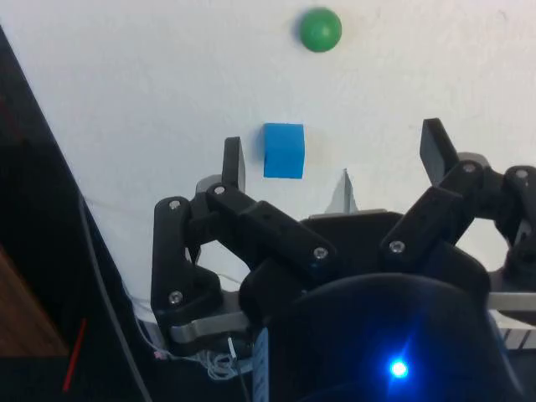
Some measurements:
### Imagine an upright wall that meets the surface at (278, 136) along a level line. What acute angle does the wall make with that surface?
1 deg

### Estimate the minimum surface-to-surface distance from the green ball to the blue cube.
0.117 metres

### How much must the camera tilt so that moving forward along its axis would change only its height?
45 deg

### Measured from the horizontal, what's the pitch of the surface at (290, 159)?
1 deg

